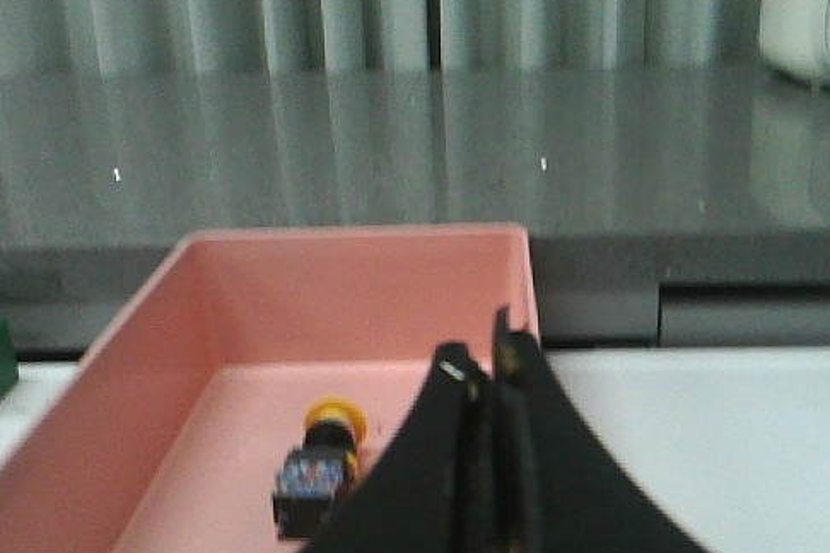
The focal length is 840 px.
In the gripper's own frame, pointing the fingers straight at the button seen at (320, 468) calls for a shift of 0.087 m to the left and 0.237 m down.
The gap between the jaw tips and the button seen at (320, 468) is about 0.370 m.
